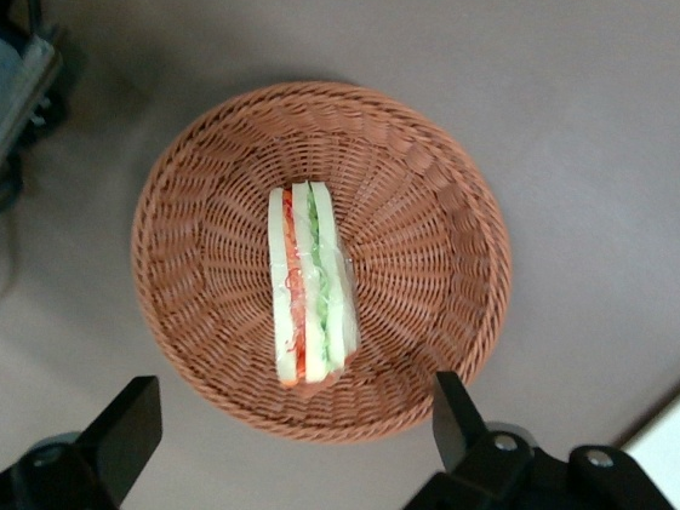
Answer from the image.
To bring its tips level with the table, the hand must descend 24.3cm.
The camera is 38.8cm above the table.
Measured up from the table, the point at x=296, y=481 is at 0.0cm.
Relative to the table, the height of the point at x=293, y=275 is 8.8cm.
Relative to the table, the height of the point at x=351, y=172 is 1.6cm.
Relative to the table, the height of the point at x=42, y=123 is 2.0cm.
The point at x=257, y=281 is 1.5cm above the table.
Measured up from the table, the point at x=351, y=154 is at 1.6cm.
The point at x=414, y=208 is 1.7cm above the table.
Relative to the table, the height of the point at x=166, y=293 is 4.1cm.
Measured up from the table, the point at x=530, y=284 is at 0.0cm.
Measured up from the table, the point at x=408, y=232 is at 1.8cm.
